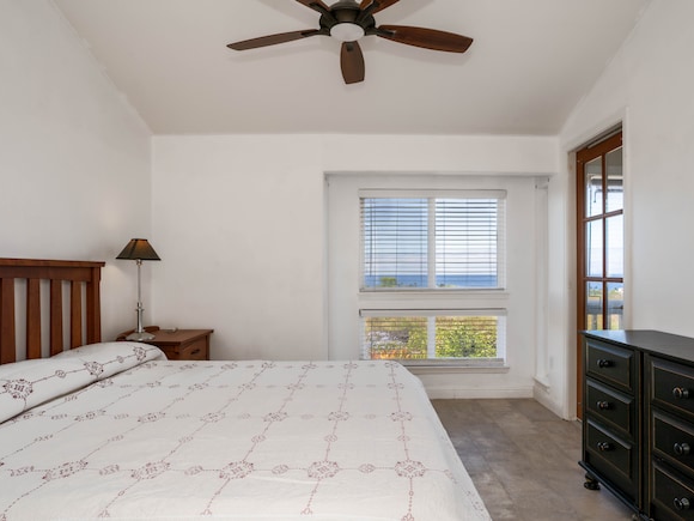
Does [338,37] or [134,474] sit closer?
[134,474]

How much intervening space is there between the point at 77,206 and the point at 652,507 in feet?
11.4

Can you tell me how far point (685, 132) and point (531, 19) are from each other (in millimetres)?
1115

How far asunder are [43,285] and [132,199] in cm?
107

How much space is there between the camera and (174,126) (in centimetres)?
366

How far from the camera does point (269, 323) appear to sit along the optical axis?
3.76 meters

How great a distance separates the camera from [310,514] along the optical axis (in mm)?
1020

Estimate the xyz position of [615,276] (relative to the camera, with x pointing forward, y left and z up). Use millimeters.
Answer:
(2939, -1819, -105)

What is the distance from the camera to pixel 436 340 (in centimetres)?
415

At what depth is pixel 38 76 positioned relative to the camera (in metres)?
2.54

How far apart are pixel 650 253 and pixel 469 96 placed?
5.42ft

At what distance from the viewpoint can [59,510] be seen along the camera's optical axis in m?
1.05

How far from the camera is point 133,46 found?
2940 mm

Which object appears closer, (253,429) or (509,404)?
(253,429)

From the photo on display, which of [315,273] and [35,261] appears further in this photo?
[315,273]

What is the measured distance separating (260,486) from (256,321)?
270 cm

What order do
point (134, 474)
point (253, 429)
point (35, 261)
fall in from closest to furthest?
1. point (134, 474)
2. point (253, 429)
3. point (35, 261)

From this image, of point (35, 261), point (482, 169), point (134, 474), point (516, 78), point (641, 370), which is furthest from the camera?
point (482, 169)

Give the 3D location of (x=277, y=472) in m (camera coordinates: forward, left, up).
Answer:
(1.20, 0.19, -0.58)

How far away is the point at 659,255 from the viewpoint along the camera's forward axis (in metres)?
2.38

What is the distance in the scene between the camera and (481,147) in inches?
147

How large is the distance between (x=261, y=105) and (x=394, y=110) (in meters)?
1.03

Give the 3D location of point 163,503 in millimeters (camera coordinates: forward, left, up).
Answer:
(1059, 437, -579)
